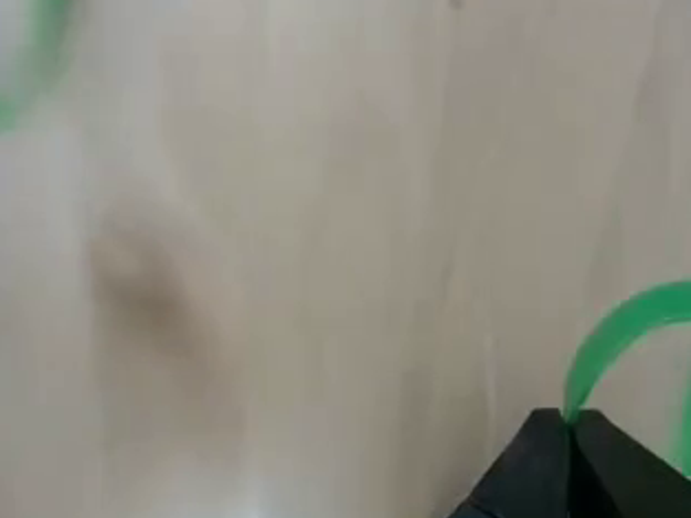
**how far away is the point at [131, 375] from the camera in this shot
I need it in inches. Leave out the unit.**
9.1

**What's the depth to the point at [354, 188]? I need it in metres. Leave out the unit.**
0.198

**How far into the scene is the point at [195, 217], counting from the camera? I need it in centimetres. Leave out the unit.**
20.8

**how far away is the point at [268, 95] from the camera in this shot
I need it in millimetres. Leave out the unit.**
193

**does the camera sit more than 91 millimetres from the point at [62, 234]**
Yep.

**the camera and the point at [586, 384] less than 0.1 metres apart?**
Nope.

